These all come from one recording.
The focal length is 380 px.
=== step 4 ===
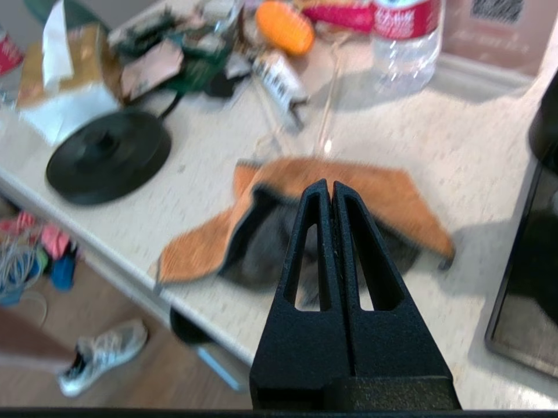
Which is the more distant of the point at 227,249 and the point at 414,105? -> The point at 414,105
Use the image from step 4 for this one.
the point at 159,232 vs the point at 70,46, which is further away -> The point at 70,46
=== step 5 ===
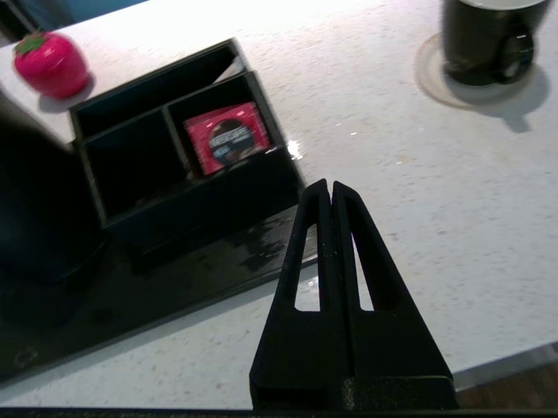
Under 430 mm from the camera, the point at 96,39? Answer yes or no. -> No
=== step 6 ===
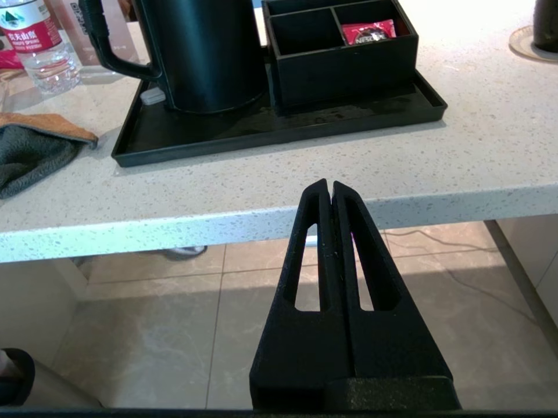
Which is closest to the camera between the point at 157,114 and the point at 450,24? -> The point at 157,114
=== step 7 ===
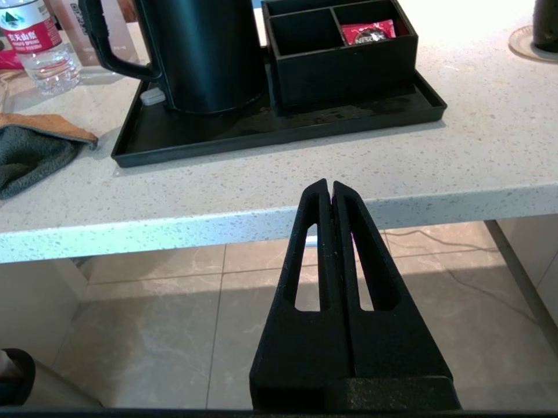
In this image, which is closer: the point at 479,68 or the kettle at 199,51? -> The kettle at 199,51
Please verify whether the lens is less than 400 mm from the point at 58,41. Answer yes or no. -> No
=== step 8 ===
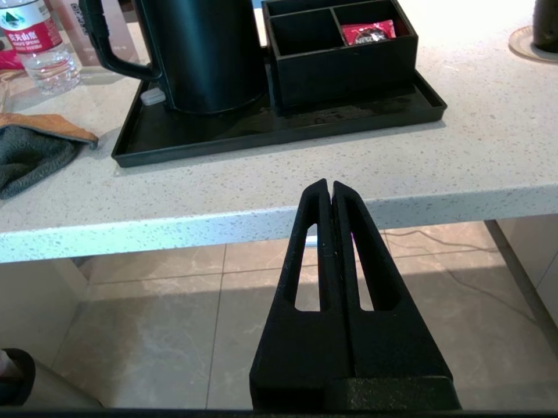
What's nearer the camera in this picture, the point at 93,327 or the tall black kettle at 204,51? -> The tall black kettle at 204,51
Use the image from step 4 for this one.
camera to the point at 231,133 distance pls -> Approximately 403 mm
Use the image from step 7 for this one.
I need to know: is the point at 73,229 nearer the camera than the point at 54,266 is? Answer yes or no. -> Yes
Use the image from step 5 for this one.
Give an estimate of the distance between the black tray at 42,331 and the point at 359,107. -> Approximately 377 mm
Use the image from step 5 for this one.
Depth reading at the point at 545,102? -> Approximately 355 mm
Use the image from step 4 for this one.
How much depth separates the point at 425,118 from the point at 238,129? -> Approximately 55 mm
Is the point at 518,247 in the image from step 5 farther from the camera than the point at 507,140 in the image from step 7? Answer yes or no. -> No
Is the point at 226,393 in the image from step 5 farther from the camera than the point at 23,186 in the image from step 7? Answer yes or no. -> No
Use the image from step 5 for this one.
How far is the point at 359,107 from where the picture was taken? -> Approximately 401 mm
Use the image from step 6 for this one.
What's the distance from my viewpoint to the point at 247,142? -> Approximately 403 mm
